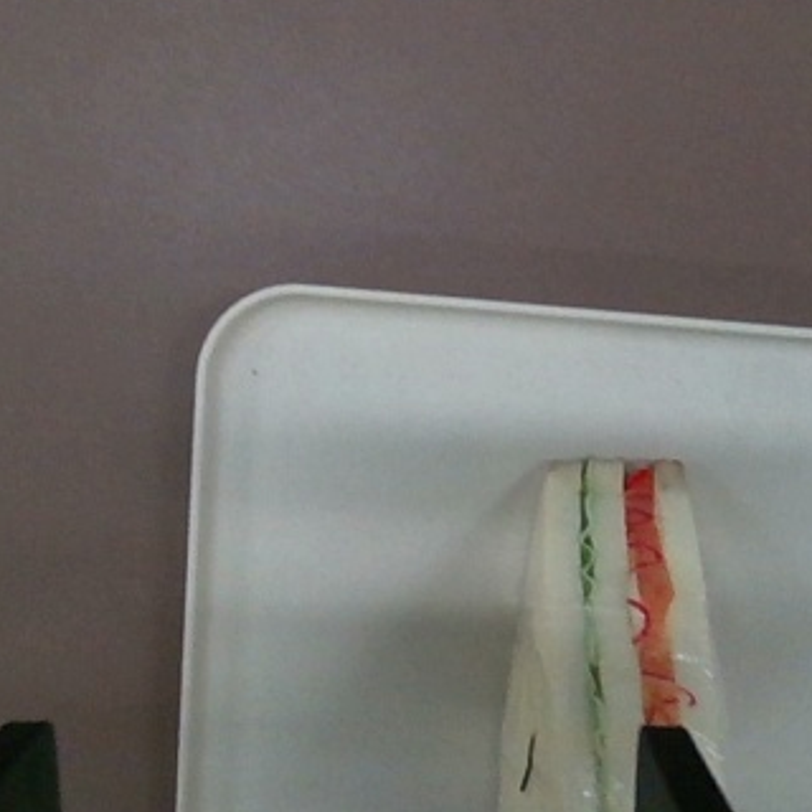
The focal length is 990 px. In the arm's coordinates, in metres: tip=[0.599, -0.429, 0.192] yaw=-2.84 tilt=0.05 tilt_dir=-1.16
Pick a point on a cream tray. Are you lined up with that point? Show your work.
Cream tray: pixel (348, 564)
Where the gripper would land: (394, 511)
Offset right in the picture ≈ -0.017 m
Offset up in the picture ≈ -0.019 m
Picture right, in the arm's axes = (cos(yaw), sin(yaw)) = (cos(-2.84), sin(-2.84)) = (-0.955, -0.297)
Picture up, in the arm's axes = (-sin(yaw), cos(yaw)) = (0.297, -0.955)
Move = offset right × picture right + offset up × picture up = -0.017 × (-0.955, -0.297) + (-0.019) × (0.297, -0.955) = (0.011, 0.023) m
New position = tip + move = (0.599, -0.429) + (0.011, 0.023) = (0.610, -0.406) m
Distance to move = √(0.011² + 0.023²) = 0.025 m
Lined up (within 0.02 m)? 0.025 ≥ 0.02, so no
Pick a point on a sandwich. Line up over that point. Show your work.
Sandwich: pixel (605, 666)
Where the gripper would land: (394, 511)
Offset right in the picture ≈ 0.063 m
Offset up in the picture ≈ -0.033 m
Picture right, in the arm's axes = (cos(yaw), sin(yaw)) = (cos(-2.84), sin(-2.84)) = (-0.955, -0.297)
Picture up, in the arm's axes = (-sin(yaw), cos(yaw)) = (0.297, -0.955)
Move = offset right × picture right + offset up × picture up = 0.063 × (-0.955, -0.297) + (-0.033) × (0.297, -0.955) = (-0.070, 0.013) m
New position = tip + move = (0.599, -0.429) + (-0.070, 0.013) = (0.529, -0.416) m
Distance to move = √((-0.070)² + 0.013²) = 0.071 m
Lined up already (within 0.02 m)? 0.071 ≥ 0.02, so no
